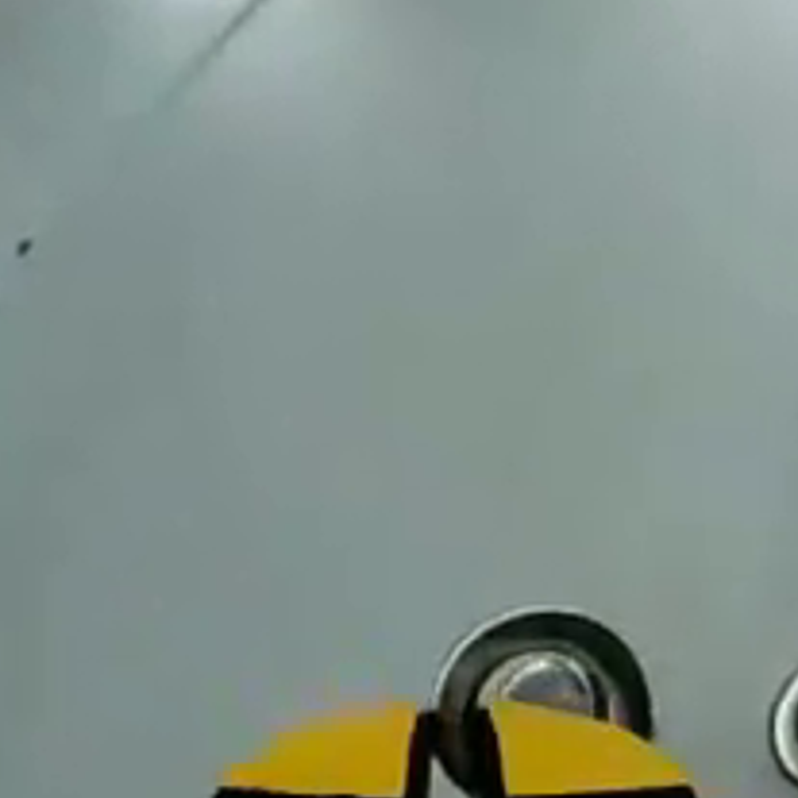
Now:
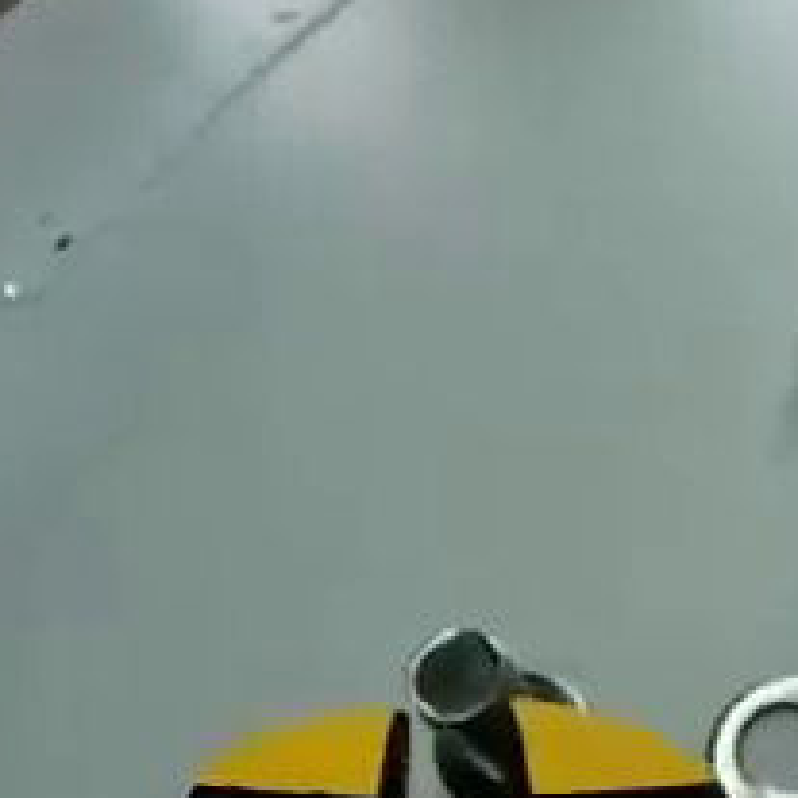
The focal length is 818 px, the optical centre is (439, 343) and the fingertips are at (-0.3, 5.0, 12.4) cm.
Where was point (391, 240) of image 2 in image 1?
[372, 217]
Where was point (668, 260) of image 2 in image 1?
[666, 219]
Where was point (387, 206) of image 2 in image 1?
[363, 181]
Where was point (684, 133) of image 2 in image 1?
[662, 82]
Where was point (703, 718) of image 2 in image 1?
[762, 693]
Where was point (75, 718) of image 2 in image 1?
[90, 735]
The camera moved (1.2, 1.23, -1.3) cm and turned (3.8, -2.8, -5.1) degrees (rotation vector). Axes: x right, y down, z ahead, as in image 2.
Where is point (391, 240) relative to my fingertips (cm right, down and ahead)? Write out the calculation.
In image 1: (372, 217)
Lens distortion: small
Without the rotation = (372, 217) rotated by (-3.8, 2.8, 5.1) degrees = (421, 269)
Disparity in x = 421 − 391 = 30 px
Pixels from centre = 421 − 439 = -18 px
Depth = (focal length × move right − pixels from centre × move ahead) / disparity = (818 × 1.2 − (-18) × (-1.3)) / 30 = (981.6 − 23.4) / 30 = 958.2 / 30 = 31.9 cm
Right of the camera = (x − centre x) × depth / focal length = (391 − 439) × 31.9 / 818 = -1.9 cm
Down from the camera = (y − centre y) × depth / focal length = (240 − 343) × 31.9 / 818 = -4.0 cm
Offset = (right, down, depth) − fingertips = (-1.9, -4.0, 31.9) − (-0.3, 5.0, 12.4) = (-1.6, -9.0, 19.5) cm
Between the fingers? no
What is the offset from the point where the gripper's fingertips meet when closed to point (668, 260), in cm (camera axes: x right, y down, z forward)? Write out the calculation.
In image 1: (666, 219)
Lens distortion: small
Without the rotation = (666, 219) rotated by (-3.8, 2.8, 5.1) degrees = (716, 295)
Disparity in x = 716 − 668 = 48 px
Pixels from centre = 716 − 439 = 277 px
Depth = (focal length × move right − pixels from centre × move ahead) / disparity = (818 × 1.2 − 277 × (-1.3)) / 48 = (981.6 − (-360.1)) / 48 = 1341.7 / 48 = 28.0 cm
Right of the camera ≈ 8.1 cm
Down from the camera ≈ -2.9 cm
Offset = (right, down, depth) − fingertips = (8.1, -2.9, 28.0) − (-0.3, 5.0, 12.4) = (8.4, -7.9, 15.6) cm
Between the fingers? no
